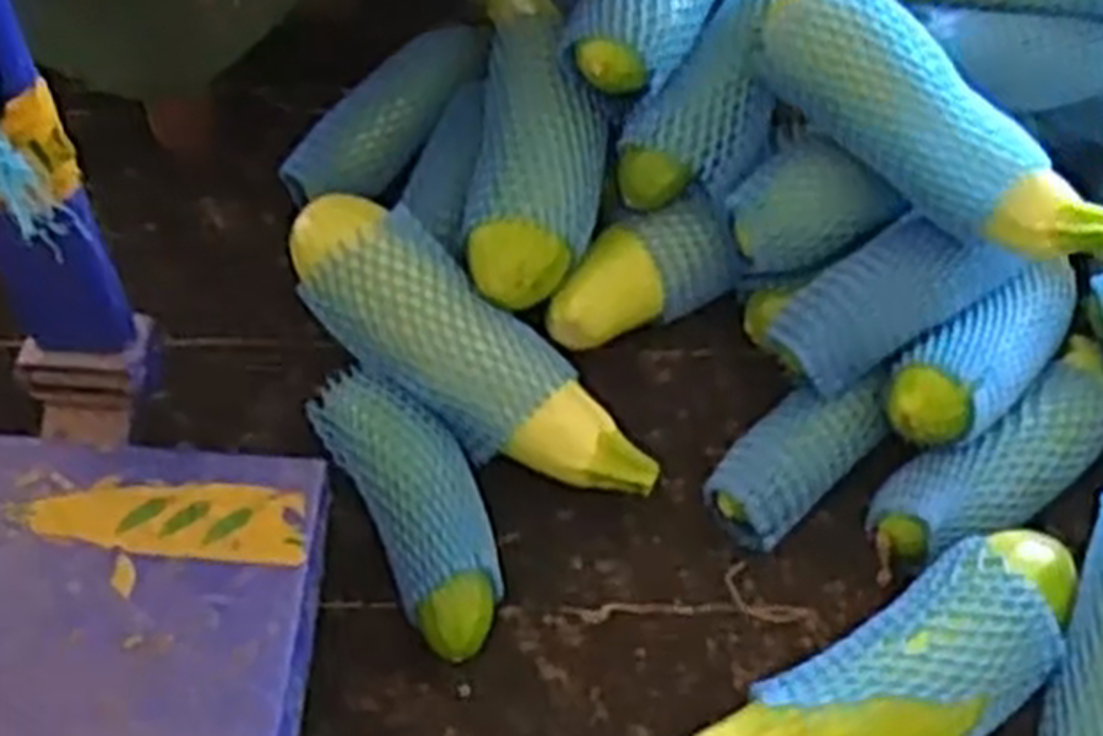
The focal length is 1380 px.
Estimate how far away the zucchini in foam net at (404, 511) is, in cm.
83.1
